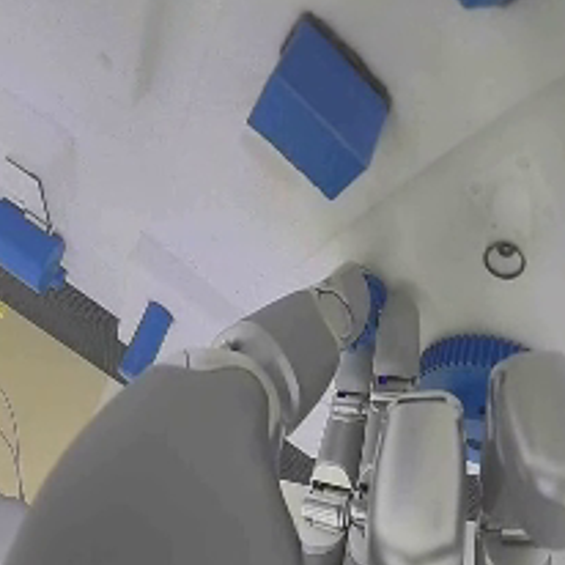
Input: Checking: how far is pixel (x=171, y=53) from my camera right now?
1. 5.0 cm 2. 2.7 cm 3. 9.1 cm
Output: 3
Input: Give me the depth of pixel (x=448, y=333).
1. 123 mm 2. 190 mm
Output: 1
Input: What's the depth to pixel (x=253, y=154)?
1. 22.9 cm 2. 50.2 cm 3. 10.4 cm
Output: 3
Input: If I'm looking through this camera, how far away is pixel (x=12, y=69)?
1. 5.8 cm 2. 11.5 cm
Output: 2
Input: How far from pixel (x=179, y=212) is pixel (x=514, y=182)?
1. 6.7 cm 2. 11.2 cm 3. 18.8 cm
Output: 2
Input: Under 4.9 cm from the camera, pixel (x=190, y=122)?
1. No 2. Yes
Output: 1
